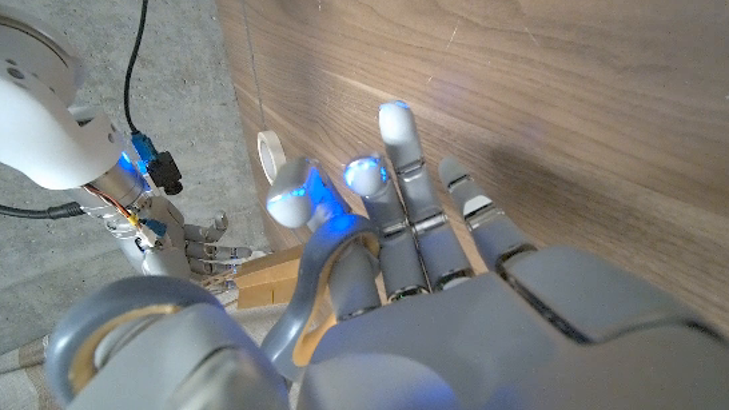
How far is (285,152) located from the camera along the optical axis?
61.6 cm

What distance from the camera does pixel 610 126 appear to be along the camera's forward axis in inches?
6.08

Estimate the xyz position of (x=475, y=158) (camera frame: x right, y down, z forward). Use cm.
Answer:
(8.5, -3.2, 22.9)

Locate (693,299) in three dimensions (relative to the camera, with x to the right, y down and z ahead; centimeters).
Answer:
(16.2, 4.3, 14.4)

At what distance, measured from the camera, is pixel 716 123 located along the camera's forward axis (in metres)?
0.125

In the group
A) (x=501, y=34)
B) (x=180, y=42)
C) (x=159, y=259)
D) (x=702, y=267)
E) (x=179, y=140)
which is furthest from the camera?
(x=179, y=140)

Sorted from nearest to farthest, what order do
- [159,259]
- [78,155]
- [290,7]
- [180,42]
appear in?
[78,155], [159,259], [290,7], [180,42]

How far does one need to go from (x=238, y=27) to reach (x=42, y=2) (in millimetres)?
352

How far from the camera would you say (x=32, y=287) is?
0.745 m

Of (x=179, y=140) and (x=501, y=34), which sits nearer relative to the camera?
(x=501, y=34)

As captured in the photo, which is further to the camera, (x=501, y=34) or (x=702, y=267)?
(x=501, y=34)

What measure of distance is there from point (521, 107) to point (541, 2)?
0.051 m

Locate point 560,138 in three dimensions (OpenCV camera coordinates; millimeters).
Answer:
(115, -36, 176)

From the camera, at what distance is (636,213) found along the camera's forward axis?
15.4 centimetres

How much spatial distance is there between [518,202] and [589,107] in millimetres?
68

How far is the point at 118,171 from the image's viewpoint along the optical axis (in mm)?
275

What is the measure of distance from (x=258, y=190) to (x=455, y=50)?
835 mm

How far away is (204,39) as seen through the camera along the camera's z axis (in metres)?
0.747

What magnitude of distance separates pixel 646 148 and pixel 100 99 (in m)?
0.924

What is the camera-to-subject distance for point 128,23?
26.10 inches

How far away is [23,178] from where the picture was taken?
660mm

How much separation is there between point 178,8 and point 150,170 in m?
0.585
